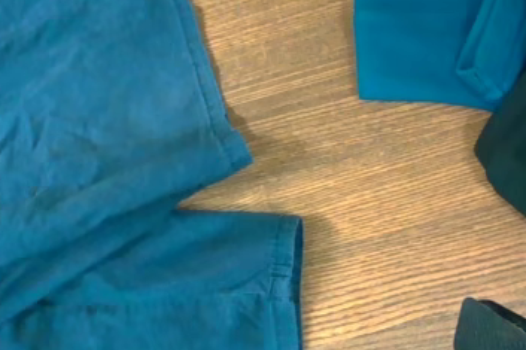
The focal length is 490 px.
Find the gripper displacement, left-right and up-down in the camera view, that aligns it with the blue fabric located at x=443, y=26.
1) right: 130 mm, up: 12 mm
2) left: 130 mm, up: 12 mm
1) right: 130 mm, up: 12 mm
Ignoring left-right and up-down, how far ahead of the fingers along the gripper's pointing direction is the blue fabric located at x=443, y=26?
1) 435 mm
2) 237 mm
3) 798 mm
2) 237 mm
